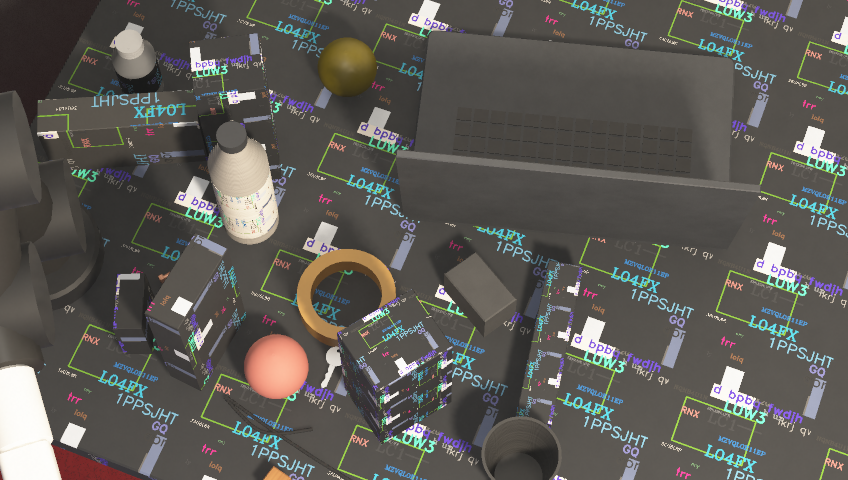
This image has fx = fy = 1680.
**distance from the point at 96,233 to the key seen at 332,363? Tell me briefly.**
Somewhere around 1.0 ft.

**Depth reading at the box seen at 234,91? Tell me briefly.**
The depth is 5.5 ft.

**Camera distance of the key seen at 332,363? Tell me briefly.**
The key seen at 332,363 sits about 5.8 ft away.

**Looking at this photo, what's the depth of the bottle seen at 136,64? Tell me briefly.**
It's 6.0 ft away.

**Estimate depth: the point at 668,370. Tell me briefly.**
5.8 ft, roughly.

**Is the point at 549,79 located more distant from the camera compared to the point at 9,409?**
yes

